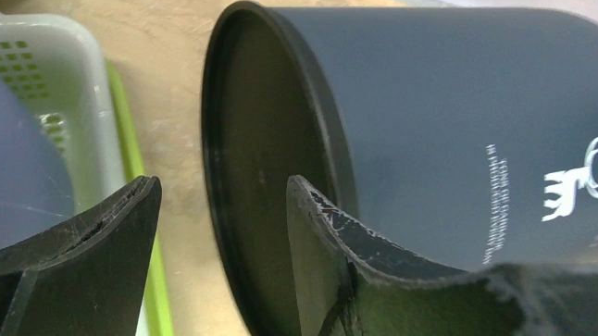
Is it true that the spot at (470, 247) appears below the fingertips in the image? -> yes
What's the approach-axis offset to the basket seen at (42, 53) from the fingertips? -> 14.7 cm
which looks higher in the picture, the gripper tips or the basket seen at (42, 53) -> the basket seen at (42, 53)
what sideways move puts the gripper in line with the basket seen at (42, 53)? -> left by 13.9 cm
